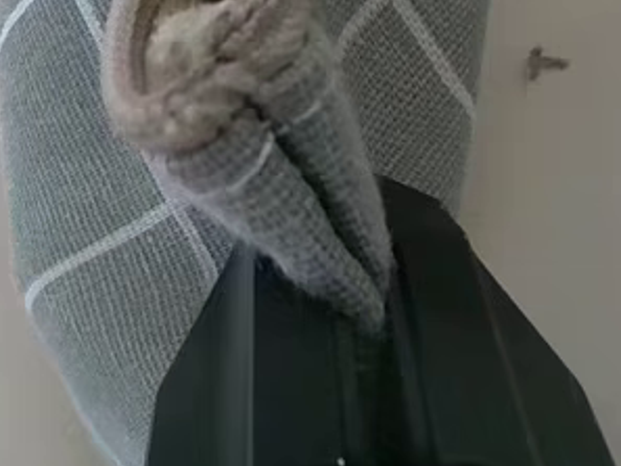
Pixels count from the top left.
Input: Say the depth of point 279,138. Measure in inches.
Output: 2.6 in
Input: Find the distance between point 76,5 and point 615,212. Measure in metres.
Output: 0.089 m
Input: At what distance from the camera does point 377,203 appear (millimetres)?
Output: 71 mm
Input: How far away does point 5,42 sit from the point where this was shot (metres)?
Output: 0.128 m
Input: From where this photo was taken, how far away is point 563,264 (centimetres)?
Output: 13.3 cm
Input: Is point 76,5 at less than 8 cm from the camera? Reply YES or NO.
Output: NO
